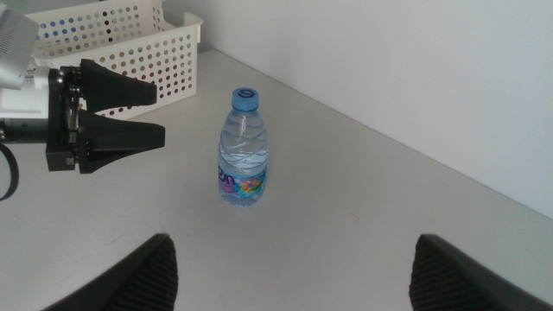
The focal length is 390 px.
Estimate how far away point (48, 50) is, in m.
0.67
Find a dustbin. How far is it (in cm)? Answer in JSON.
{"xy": [130, 52], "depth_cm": 58.6}
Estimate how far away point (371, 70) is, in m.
0.65
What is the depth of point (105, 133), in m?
0.31
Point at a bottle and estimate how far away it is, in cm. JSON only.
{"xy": [244, 151], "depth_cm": 46.2}
